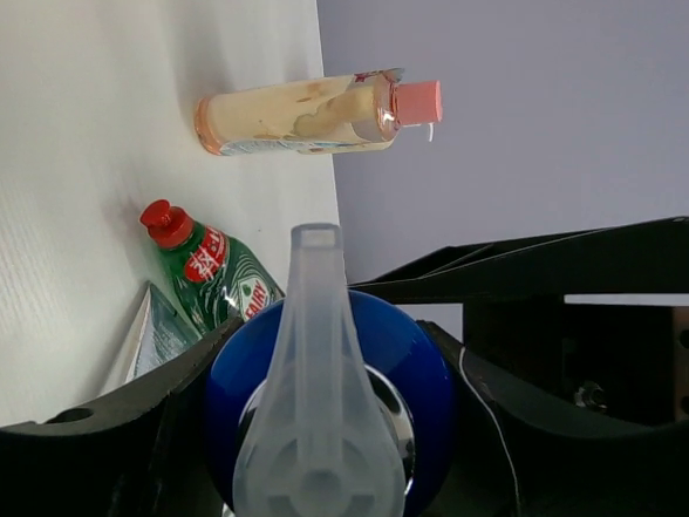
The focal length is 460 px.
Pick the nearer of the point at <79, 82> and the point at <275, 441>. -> The point at <275, 441>.
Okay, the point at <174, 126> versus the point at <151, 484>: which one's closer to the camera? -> The point at <151, 484>.
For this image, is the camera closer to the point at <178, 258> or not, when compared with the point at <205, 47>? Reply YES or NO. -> YES.
